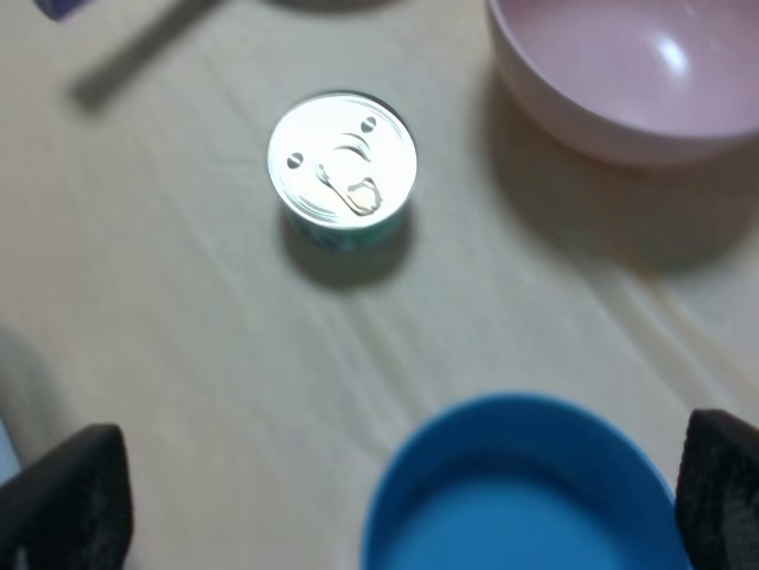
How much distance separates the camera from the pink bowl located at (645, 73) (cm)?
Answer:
36.4 centimetres
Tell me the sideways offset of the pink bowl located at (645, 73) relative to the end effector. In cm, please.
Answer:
right: 13.2 centimetres
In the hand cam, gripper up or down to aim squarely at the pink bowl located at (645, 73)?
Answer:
up
